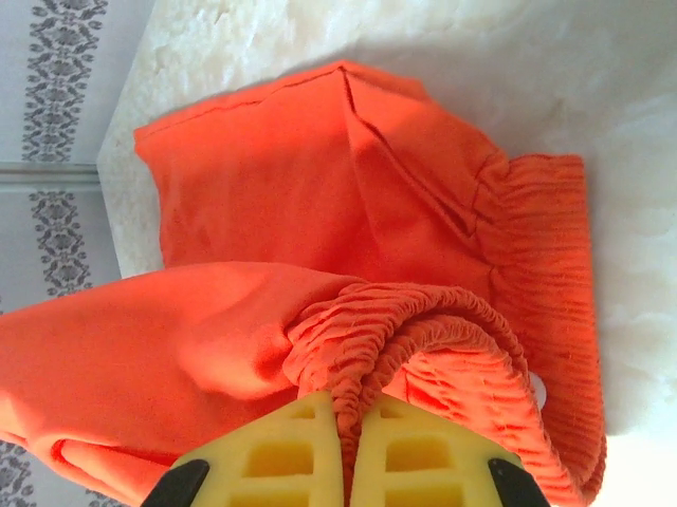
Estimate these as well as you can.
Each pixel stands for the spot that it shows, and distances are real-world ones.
> Quick check: how far is the spot at pixel x=217, y=68 from the spot at pixel x=239, y=442?
38.3 centimetres
> Would you say the spot at pixel x=278, y=44 is behind the spot at pixel x=410, y=467, depth-wise, from the camera's view? (yes/no)
yes
> Compute the depth difference, the spot at pixel x=217, y=68 minus the spot at pixel x=441, y=77.
16.8 centimetres
> I want the one farther from the camera, the spot at pixel x=239, y=442 or the spot at pixel x=415, y=132.
the spot at pixel x=415, y=132
> The spot at pixel x=219, y=183 closer than 20 centimetres to the lens? (yes/no)
no
> How far from the spot at pixel x=415, y=132 is the spot at pixel x=441, y=77?
3.4 centimetres
